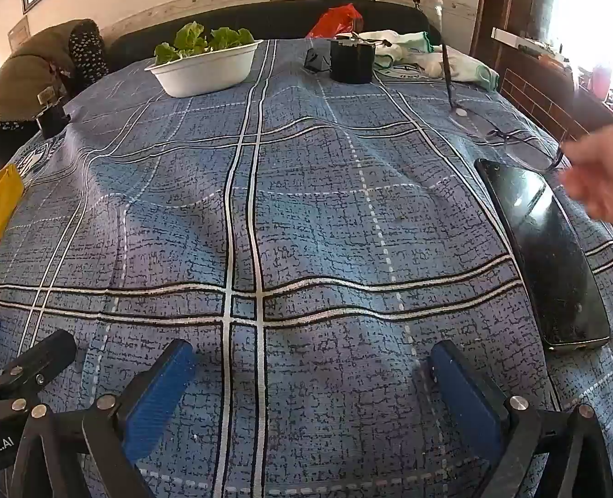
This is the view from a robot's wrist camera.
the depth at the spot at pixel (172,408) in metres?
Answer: about 0.077 m
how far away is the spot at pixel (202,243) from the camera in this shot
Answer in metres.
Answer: about 0.146 m
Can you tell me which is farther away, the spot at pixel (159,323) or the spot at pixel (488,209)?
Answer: the spot at pixel (488,209)
